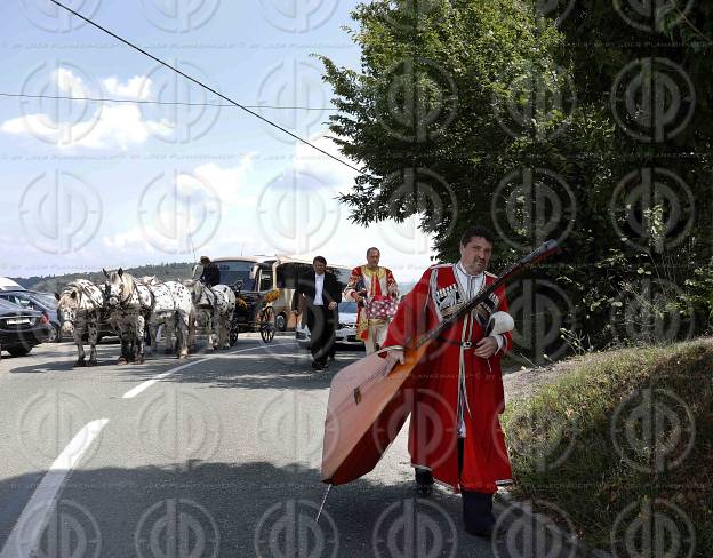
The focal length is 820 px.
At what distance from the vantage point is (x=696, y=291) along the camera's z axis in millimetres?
11930

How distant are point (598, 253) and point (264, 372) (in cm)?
631

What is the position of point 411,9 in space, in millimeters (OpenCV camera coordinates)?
(1136, -5516, 16797)

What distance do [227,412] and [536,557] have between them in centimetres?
597

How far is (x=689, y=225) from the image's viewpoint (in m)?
9.77

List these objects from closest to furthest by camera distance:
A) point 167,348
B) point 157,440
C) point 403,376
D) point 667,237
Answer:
point 403,376 → point 157,440 → point 667,237 → point 167,348

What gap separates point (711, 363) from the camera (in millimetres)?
7934

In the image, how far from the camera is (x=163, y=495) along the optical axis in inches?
235

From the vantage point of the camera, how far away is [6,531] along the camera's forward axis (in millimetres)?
5102

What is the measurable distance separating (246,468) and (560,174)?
26.7ft

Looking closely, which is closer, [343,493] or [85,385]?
[343,493]

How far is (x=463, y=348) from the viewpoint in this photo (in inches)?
210

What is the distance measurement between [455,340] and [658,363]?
396 cm

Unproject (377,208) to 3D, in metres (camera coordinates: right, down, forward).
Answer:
(0.50, -1.67, 19.50)

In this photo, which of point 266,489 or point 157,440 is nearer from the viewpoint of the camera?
point 266,489

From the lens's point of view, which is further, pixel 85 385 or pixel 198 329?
pixel 198 329

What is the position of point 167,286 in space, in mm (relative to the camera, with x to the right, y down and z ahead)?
(-4587, 180, 19875)

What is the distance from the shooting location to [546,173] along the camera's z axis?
13.3 m

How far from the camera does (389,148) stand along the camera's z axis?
52.9 ft

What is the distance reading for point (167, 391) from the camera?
11.9 m

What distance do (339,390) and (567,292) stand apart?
8.01 metres

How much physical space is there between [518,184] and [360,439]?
30.9ft

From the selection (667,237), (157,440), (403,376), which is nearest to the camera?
(403,376)
